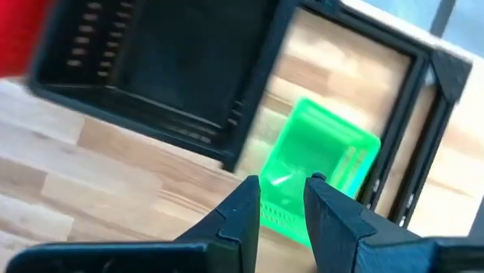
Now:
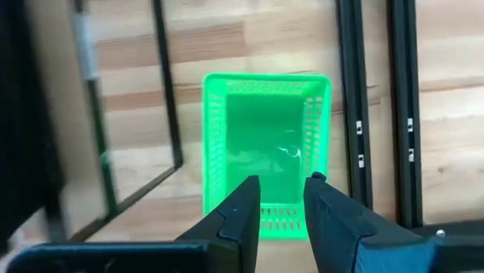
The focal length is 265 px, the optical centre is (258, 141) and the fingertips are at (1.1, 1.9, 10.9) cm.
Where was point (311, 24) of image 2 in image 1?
[375, 97]
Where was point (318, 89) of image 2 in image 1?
[367, 145]
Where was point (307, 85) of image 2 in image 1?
[360, 137]
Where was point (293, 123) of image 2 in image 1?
[332, 160]
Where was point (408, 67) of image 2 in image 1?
[427, 159]
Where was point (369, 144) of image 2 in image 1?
[378, 200]
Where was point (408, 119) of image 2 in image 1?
[411, 194]
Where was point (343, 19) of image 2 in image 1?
[400, 106]
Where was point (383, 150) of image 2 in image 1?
[384, 207]
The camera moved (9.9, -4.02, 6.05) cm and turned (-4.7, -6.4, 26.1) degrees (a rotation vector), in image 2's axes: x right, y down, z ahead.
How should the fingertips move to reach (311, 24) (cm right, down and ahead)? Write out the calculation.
In image 1: (375, 97)
Lens distortion: small
Without the rotation = (375, 97) rotated by (4.7, 6.4, -26.1) degrees = (375, 14)
Disparity in x = 375 - 311 = 64 px
Pixels from centre = 375 - 258 = 117 px
Depth = (focal length × move right - pixels from centre × move ahead) / disparity = (265 × 9.9 - 117 × 6.05) / 64 = (2623.5 - 707.85) / 64 = 1915.65 / 64 = 29.9 cm
Right of the camera = (x - centre x) × depth / focal length = (311 - 258) × 29.9 / 265 = 6.0 cm
Down from the camera = (y - centre y) × depth / focal length = (24 - 141) × 29.9 / 265 = -13.2 cm
Offset = (right, down, depth) - fingertips = (6.0, -13.2, 29.9) - (1.1, 1.9, 10.9) = (4.9, -15.1, 19.0) cm
Would the fingertips close on that exact spot? no
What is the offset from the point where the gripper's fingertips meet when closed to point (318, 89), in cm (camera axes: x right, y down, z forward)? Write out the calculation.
In image 1: (367, 145)
Lens distortion: small
Without the rotation = (367, 145) rotated by (4.7, 6.4, -26.1) degrees = (389, 65)
Disparity in x = 389 - 318 = 71 px
Pixels from centre = 389 - 258 = 131 px
Depth = (focal length × move right - pixels from centre × move ahead) / disparity = (265 × 9.9 - 131 × 6.05) / 71 = (2623.5 - 792.55) / 71 = 1830.95 / 71 = 25.8 cm
Right of the camera = (x - centre x) × depth / focal length = (318 - 258) × 25.8 / 265 = 5.8 cm
Down from the camera = (y - centre y) × depth / focal length = (89 - 141) × 25.8 / 265 = -5.1 cm
Offset = (right, down, depth) - fingertips = (5.8, -5.1, 25.8) - (1.1, 1.9, 10.9) = (4.7, -7.0, 14.9) cm
Would the fingertips close on that exact spot? no
